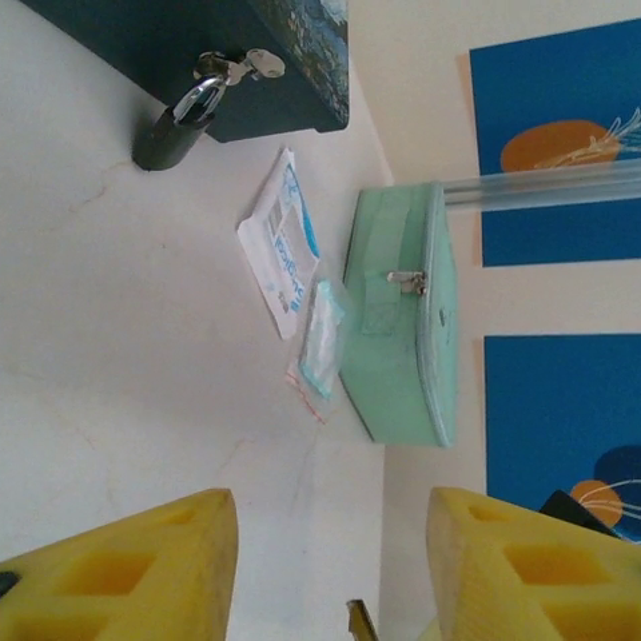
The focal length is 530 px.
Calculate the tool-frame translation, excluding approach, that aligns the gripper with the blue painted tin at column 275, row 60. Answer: Move 21 millimeters to the left and 75 millimeters up.
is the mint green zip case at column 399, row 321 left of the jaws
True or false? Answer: false
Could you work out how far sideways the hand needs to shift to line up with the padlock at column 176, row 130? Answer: Close to 63 millimeters to the left.
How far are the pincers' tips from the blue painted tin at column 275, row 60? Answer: About 181 millimeters.
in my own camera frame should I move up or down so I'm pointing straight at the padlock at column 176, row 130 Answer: Up, in its own frame.
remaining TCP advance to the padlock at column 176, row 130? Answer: About 161 millimeters, forward only.
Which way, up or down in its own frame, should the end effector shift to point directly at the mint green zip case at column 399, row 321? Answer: Move the gripper down.
